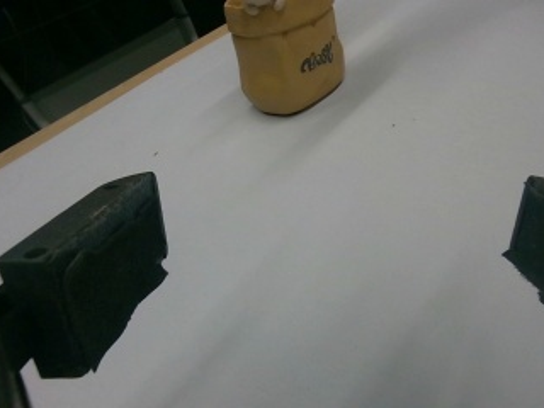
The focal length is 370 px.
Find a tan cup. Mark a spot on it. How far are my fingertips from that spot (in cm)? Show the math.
Where the fingertips would meet: pixel (344, 224), depth ≈ 11.2 cm
Tan cup: pixel (289, 51), depth ≈ 24.8 cm
Forward = object depth - fingertip depth = 24.8 - 11.2 = 13.6 cm
Right of the fingertips ≈ -2.4 cm
Down from the fingertips ≈ -10.9 cm
Straight-line distance = √(forward² + right² + down²) = √(13.6² + (-2.4)² + (-10.9)²) = 17.6 cm
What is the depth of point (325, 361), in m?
0.140
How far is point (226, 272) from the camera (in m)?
0.182
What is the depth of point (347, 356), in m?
0.139
